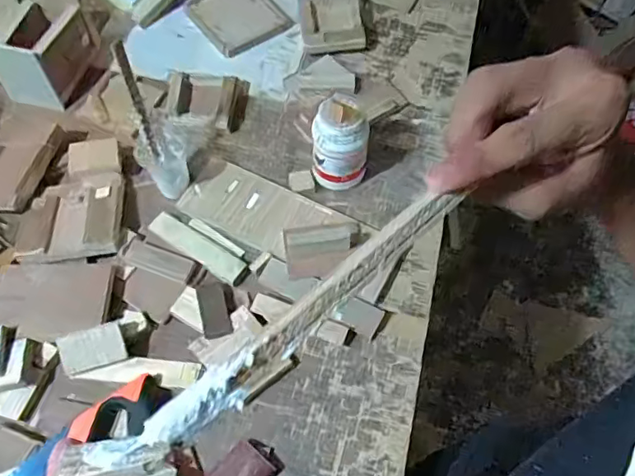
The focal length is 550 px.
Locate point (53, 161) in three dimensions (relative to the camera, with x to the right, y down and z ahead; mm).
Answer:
(-396, -115, 829)

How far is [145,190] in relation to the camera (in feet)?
2.740

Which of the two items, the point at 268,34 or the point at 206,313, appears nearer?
the point at 206,313

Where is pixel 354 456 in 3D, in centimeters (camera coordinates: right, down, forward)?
(4.5, 26.5, 65.9)

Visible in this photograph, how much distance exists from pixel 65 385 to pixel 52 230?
0.219m

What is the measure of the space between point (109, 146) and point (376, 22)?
535 mm

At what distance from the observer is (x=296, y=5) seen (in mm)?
1057

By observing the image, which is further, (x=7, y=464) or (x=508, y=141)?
(x=7, y=464)

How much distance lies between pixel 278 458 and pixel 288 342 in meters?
0.496

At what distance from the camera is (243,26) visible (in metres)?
1.030

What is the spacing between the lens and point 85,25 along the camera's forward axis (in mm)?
947

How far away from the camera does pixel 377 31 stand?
101.6 cm

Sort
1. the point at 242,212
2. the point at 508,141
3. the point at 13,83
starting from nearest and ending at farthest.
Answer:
1. the point at 508,141
2. the point at 242,212
3. the point at 13,83

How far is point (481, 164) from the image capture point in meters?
0.252

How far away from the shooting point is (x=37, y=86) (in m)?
0.898

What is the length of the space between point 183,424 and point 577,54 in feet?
0.783

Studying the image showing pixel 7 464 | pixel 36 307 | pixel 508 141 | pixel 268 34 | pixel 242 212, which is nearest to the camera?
pixel 508 141

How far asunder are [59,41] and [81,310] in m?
0.468

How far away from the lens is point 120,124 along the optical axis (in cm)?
93.2

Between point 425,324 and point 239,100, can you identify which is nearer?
point 425,324

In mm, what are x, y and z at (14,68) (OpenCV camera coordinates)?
(-476, -266, 874)

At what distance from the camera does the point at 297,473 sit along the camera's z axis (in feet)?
2.122

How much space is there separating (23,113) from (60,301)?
0.350 meters
